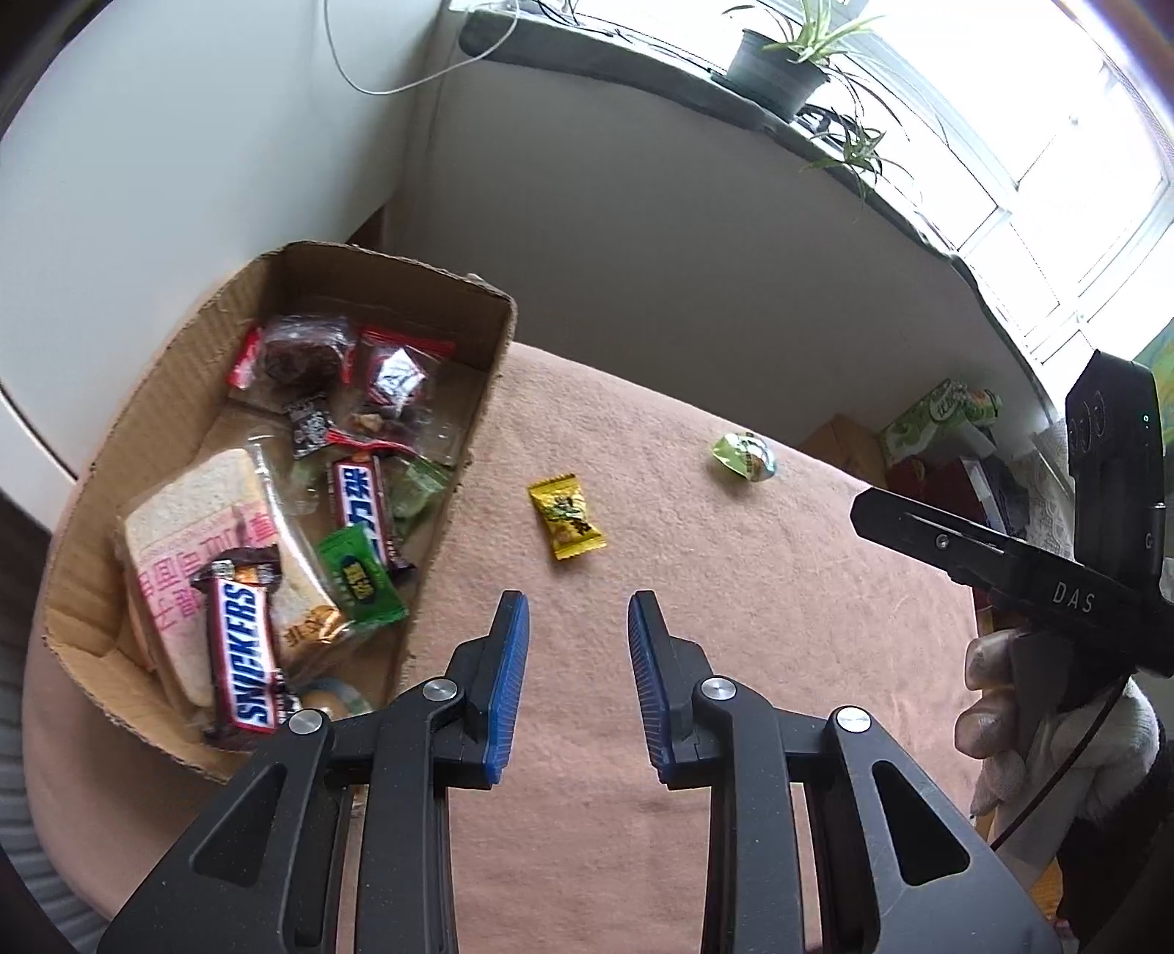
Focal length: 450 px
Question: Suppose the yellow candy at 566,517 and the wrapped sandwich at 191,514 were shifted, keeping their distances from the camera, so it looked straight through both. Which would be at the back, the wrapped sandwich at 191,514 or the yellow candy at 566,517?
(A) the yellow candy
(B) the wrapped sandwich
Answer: A

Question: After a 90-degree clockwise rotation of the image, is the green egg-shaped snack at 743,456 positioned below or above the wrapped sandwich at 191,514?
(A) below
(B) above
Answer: A

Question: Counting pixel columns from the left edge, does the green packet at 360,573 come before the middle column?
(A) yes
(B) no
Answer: A

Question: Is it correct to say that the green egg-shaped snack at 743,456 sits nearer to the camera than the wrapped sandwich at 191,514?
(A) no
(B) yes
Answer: A

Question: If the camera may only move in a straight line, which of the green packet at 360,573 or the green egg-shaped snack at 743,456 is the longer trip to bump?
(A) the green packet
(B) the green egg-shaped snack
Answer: B

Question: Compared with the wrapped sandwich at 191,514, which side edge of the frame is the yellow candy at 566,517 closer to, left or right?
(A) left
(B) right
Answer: B

